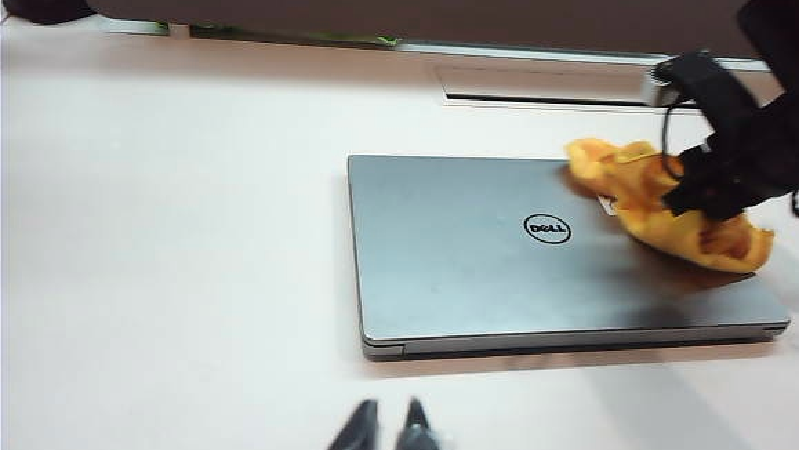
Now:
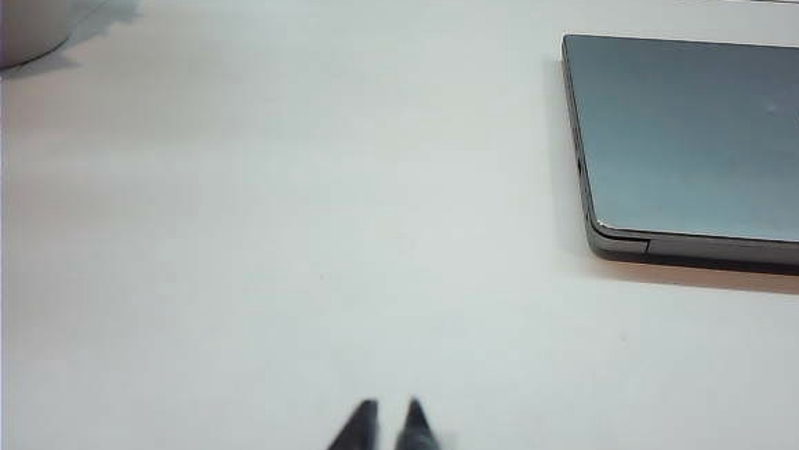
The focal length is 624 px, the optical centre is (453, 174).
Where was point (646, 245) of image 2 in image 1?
[402, 348]
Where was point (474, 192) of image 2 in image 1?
[269, 313]
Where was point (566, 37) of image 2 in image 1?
[350, 158]
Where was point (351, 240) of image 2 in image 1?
[158, 374]
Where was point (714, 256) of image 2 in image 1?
[452, 349]
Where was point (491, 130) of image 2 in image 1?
[285, 250]
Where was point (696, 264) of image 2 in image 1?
[441, 355]
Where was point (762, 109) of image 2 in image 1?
[495, 219]
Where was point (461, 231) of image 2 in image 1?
[257, 352]
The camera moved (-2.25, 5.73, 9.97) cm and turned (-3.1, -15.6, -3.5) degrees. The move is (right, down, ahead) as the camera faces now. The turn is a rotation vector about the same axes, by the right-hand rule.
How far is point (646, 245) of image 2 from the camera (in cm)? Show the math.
Same point in image 1: (402, 348)
Lens distortion: small
Corrected for the turn = (402, 348) rotated by (3.1, 15.6, 3.5) degrees = (563, 316)
Parallax in x = 563 - 646 = -83 px
Pixels from centre = 563 - 453 = 110 px
Depth = (focal length * move right - pixels from centre * move ahead) / parallax = (624 * (-2.25) - 110 * 9.97) / (-83) = (-1404 - 1096.7) / (-83) = -2500.7 / (-83) = 30.1 cm
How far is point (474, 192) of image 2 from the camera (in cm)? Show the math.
Same point in image 1: (269, 313)
Lens distortion: small
Corrected for the turn = (269, 313) rotated by (3.1, 15.6, 3.5) degrees = (438, 267)
Parallax in y = 267 - 192 = 75 px
Pixels from centre = 267 - 174 = 93 px
Depth = (focal length * move down - pixels from centre * move ahead) / parallax = (624 * 5.73 - 93 * 9.97) / 75 = (3575.52 - 927.21) / 75 = 2648.31 / 75 = 35.3 cm
